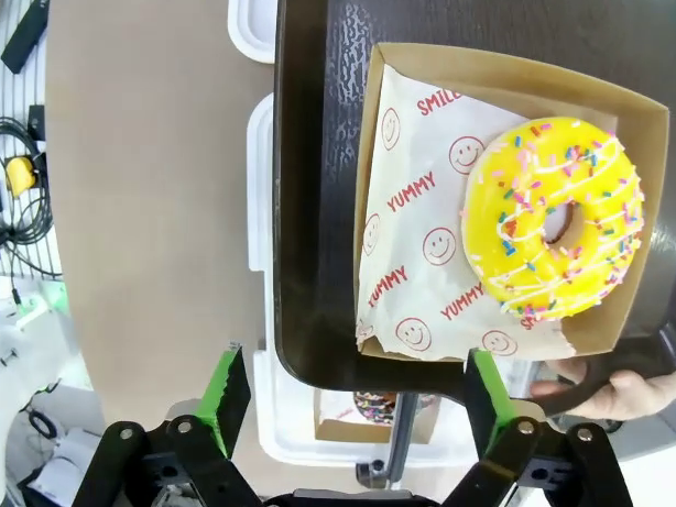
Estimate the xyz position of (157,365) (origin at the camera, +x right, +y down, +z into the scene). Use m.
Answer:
(-0.235, 0.146, 0.476)

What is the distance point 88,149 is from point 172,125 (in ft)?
0.368

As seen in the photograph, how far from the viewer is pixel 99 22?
13.31 inches

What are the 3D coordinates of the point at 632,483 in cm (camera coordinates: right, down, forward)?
(63.7, 49.2, 59.2)

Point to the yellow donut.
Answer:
[556, 232]

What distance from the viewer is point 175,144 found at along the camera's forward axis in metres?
0.386

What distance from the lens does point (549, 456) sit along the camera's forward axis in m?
0.083

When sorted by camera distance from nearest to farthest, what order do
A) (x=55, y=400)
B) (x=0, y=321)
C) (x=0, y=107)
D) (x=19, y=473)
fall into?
(x=0, y=107)
(x=0, y=321)
(x=55, y=400)
(x=19, y=473)

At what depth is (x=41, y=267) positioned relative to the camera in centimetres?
59.2

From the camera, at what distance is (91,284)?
44.1 cm

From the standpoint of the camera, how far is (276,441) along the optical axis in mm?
488

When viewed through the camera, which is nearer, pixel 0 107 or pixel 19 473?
pixel 0 107

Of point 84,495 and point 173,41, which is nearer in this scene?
point 84,495

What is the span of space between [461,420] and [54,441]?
2.339 m

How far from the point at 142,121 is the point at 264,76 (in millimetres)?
140

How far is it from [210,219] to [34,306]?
46.0 cm

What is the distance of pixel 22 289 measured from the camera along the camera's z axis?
0.584 m

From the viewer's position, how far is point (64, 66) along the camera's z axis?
13.91 inches

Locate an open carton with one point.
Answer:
(510, 67)
